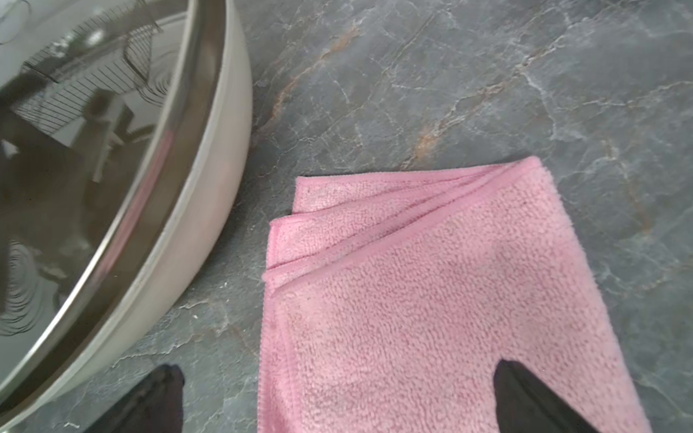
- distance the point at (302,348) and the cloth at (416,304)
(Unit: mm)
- 62 millimeters
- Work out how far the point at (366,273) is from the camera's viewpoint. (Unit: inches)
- 6.9 inches
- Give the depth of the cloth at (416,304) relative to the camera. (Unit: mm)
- 167 millimeters
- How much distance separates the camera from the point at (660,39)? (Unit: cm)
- 16.2 centimeters
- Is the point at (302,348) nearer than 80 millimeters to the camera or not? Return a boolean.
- False
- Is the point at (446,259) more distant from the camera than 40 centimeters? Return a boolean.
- False
